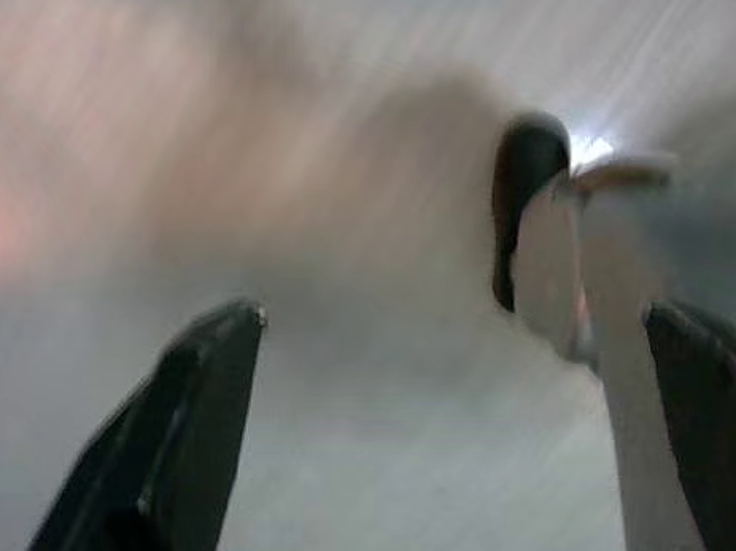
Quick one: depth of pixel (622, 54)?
~0.535 metres.
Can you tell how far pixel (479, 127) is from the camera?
~0.560 metres.
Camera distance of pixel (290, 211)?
~0.592 metres.
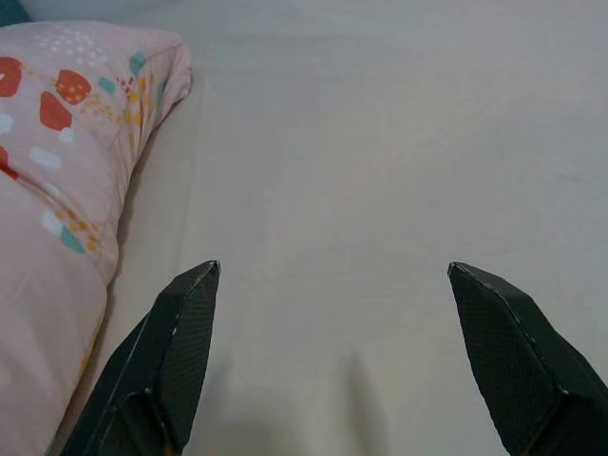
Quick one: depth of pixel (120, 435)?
~0.062 metres.
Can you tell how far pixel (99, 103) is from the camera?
~0.338 metres.
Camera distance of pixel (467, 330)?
~0.101 metres.
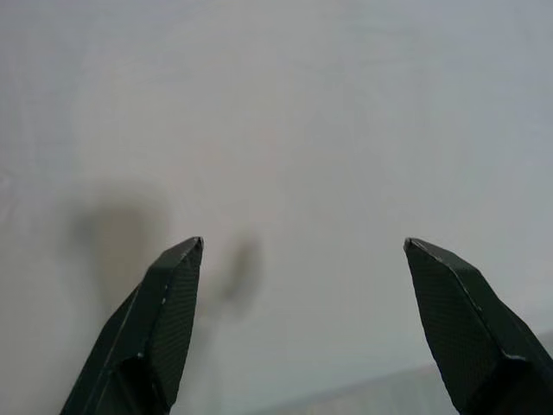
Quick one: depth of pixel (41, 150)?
~0.273 metres.
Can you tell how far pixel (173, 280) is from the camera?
~0.081 metres.
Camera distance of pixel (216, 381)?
~0.262 metres.
